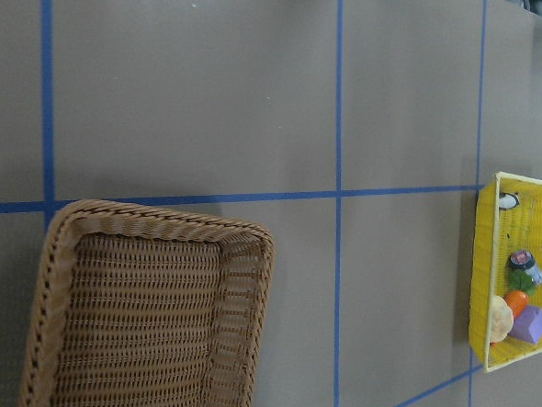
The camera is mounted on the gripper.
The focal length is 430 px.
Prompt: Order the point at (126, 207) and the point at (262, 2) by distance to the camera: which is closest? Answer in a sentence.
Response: Between the point at (126, 207) and the point at (262, 2), the one that comes first in depth is the point at (126, 207).

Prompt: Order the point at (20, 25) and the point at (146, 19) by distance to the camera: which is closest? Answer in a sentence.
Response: Between the point at (20, 25) and the point at (146, 19), the one that comes first in depth is the point at (20, 25).

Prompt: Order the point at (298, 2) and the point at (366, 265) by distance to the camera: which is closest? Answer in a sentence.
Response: Between the point at (298, 2) and the point at (366, 265), the one that comes first in depth is the point at (298, 2).

